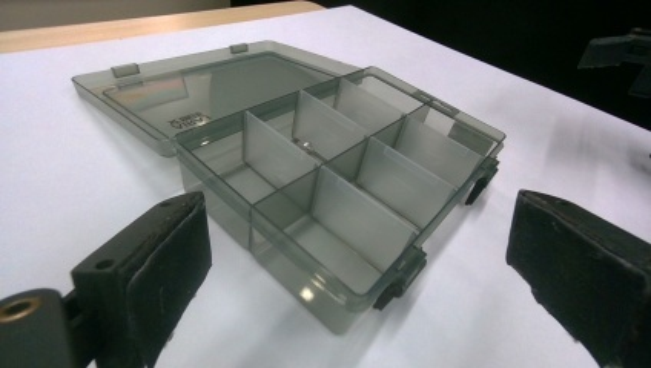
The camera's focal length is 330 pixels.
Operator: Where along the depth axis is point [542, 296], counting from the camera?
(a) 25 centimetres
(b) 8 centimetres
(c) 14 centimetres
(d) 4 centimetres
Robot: b
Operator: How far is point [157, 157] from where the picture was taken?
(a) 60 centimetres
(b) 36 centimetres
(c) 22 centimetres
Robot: c
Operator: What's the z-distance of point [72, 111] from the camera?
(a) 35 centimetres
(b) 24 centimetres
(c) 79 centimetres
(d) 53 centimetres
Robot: b
